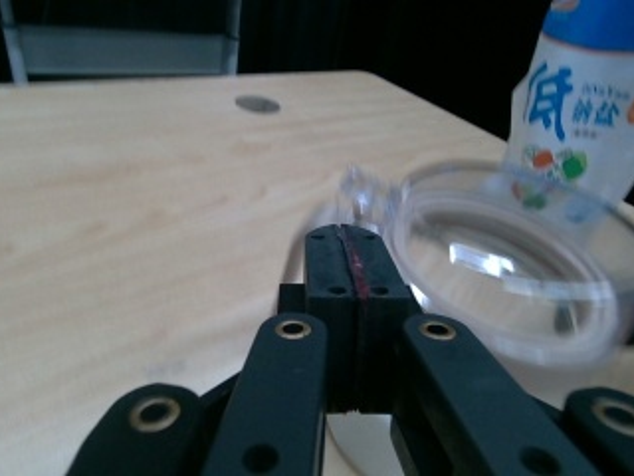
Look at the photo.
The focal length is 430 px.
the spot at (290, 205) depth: 32 centimeters
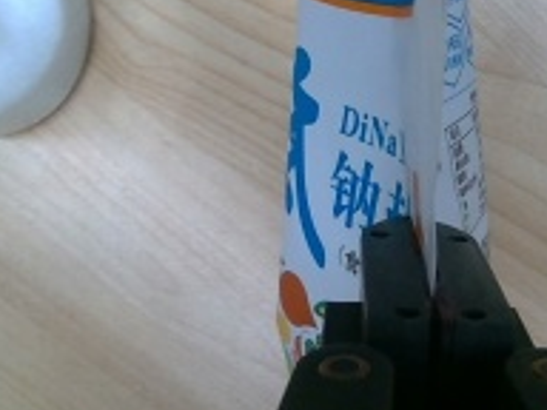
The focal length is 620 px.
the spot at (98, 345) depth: 24 centimeters
